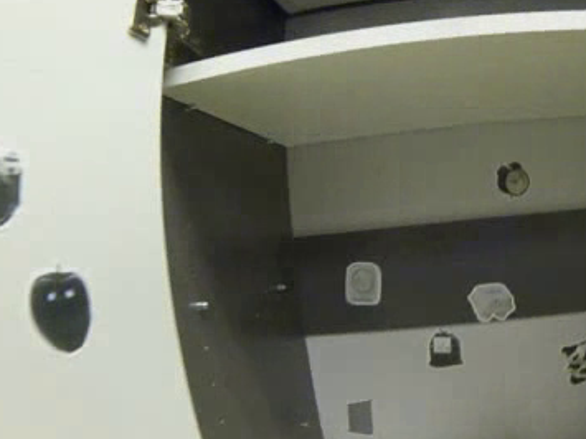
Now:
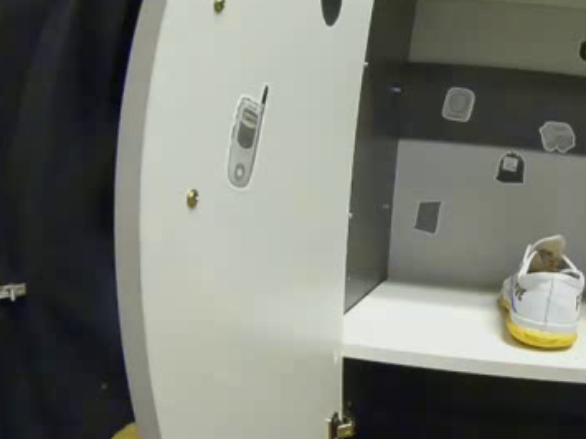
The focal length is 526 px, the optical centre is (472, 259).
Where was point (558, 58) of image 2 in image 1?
[473, 197]
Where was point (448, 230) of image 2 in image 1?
[387, 428]
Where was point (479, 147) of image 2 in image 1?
[401, 331]
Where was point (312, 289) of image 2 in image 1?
out of view
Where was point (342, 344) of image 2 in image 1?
out of view
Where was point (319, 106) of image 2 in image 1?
out of view
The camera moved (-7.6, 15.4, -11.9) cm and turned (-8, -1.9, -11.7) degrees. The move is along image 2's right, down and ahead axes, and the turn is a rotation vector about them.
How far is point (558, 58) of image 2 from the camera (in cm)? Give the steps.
Match in image 1: (473, 197)
Lens distortion: too large to triangulate
Estimated depth ≈ 64.9 cm
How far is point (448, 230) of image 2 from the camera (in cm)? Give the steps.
Match in image 1: (387, 428)
Lens distortion: too large to triangulate
Estimated depth ≈ 69.5 cm
